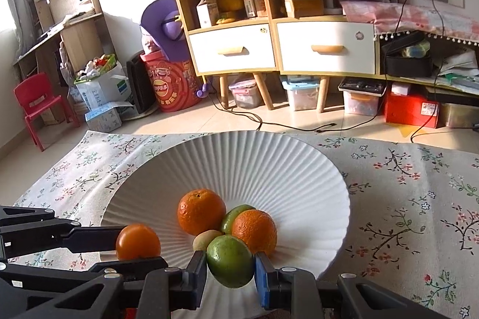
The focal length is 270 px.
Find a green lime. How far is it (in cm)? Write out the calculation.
Pixel: (230, 260)
Edges: (211, 272), (249, 250)
Apparent size = √((249 − 211)² + (272 − 250)²) = 44 px
Physical size ≈ 2.2 cm
Distance = focal length × physical size / apparent size = 270 × 2.2 / 44 = 13.5 cm
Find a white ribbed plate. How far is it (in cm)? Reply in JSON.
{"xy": [273, 173], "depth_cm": 25.5}
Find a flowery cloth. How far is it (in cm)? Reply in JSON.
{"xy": [438, 219], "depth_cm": 18.8}
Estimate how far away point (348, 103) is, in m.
0.959
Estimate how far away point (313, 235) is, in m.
0.186
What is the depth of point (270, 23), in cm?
84.6
